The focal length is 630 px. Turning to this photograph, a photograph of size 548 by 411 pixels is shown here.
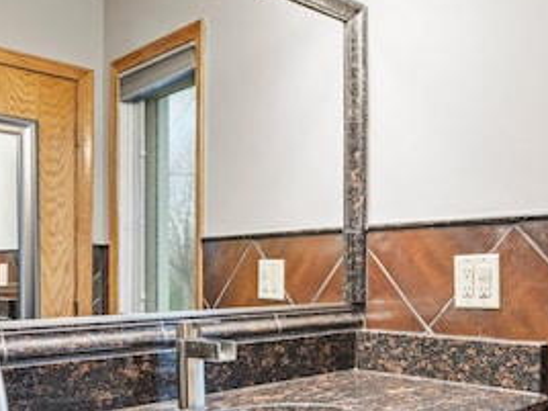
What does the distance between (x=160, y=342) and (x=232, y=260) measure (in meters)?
0.29

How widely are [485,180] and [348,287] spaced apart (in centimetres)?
48

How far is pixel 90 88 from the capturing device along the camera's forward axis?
1.36 m

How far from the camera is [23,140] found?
1.29m

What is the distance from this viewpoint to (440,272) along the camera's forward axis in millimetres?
1488

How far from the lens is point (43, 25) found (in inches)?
52.0

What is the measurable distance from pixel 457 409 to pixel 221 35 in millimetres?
993

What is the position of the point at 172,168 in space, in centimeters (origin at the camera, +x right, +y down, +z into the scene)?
(-21, -8, 151)

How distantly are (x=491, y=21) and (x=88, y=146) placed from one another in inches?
35.9

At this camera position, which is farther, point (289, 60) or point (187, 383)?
point (289, 60)

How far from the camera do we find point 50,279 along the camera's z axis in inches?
50.4

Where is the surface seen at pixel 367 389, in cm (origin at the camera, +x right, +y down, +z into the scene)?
(21, 42, 139)

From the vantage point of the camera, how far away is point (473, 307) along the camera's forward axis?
1.40 metres

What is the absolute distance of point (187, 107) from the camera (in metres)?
1.52

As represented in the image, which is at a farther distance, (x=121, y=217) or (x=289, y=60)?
(x=289, y=60)

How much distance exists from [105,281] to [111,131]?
30 cm

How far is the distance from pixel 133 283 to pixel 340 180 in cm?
60

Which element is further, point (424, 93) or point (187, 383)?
point (424, 93)

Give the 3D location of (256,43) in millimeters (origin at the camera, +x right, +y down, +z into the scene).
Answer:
(-27, -385, 1628)

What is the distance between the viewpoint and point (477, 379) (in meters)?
1.36

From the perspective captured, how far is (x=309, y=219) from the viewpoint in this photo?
1690 millimetres
